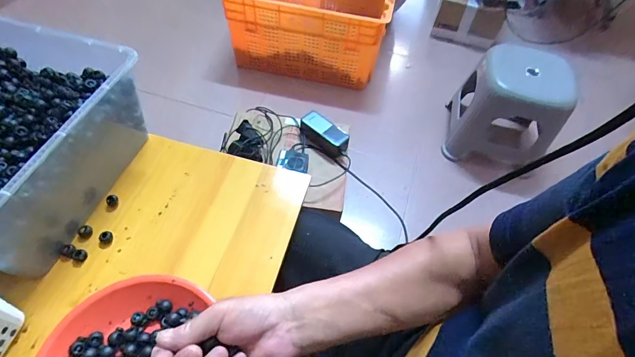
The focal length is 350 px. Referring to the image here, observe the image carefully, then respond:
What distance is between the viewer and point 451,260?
1.211 feet

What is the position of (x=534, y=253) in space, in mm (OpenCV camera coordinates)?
(168, 58, 270)

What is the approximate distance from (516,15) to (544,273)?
6.072ft

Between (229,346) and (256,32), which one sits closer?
(229,346)

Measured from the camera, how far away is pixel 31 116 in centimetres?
45.1

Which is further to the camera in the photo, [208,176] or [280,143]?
[280,143]

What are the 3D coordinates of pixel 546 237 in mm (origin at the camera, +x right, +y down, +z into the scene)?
(171, 44, 259)

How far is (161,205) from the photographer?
1.576 ft

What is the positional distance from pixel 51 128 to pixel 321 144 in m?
0.562

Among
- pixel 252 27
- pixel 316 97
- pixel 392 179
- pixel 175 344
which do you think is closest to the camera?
pixel 175 344

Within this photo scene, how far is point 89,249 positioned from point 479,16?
182.6 centimetres

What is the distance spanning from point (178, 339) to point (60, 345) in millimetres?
159

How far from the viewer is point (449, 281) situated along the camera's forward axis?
1.180ft

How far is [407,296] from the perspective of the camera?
0.354 m

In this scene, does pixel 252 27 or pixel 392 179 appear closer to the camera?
pixel 392 179

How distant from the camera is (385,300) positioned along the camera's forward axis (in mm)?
349

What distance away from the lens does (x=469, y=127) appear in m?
1.142

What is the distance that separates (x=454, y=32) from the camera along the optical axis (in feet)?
5.333

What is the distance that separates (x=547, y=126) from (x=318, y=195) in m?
0.835

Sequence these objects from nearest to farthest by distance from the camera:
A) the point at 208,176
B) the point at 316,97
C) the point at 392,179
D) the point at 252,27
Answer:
1. the point at 208,176
2. the point at 392,179
3. the point at 252,27
4. the point at 316,97

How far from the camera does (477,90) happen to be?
1088 millimetres

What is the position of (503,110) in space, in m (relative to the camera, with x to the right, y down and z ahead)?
(0.588, -0.215, 1.101)

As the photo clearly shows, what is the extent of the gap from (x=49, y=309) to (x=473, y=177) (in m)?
1.244
